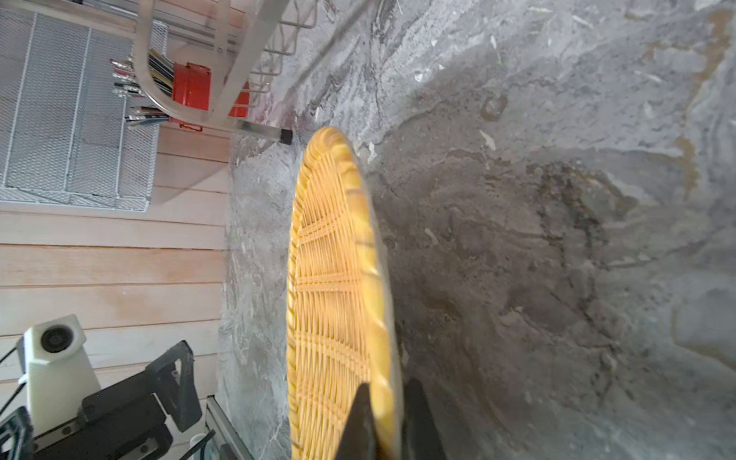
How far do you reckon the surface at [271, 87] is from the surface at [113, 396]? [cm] About 36.7 centimetres.
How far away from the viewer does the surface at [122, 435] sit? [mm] The depth is 317 millimetres.
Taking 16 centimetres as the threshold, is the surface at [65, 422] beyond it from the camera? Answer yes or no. Yes
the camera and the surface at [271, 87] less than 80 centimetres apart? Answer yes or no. Yes
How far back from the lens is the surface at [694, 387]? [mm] Depth: 93 millimetres.
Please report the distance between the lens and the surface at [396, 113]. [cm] It's roughly 22.1 centimetres from the lens.
